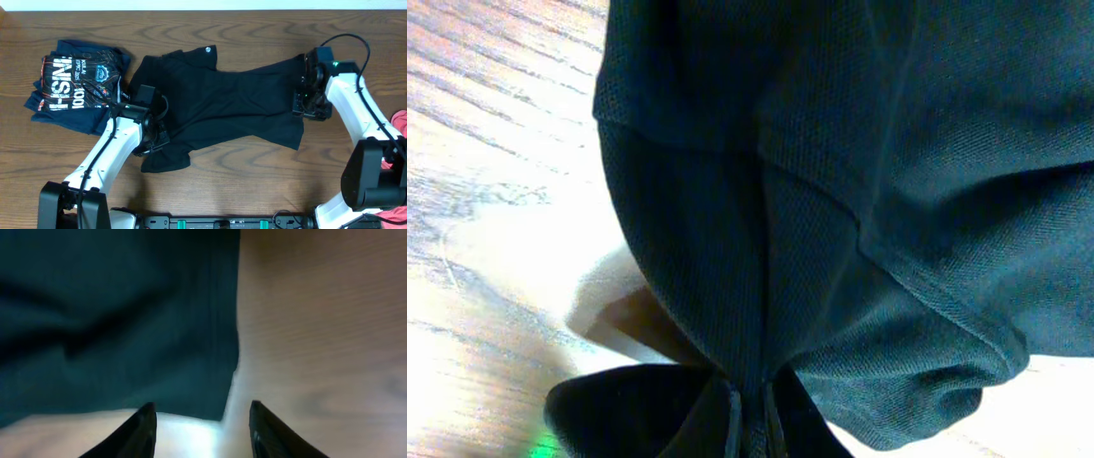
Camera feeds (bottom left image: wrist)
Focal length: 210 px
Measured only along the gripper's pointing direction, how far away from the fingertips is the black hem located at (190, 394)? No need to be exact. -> Roughly 8 cm.
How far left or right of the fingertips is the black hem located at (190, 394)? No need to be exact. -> Left 1 cm.
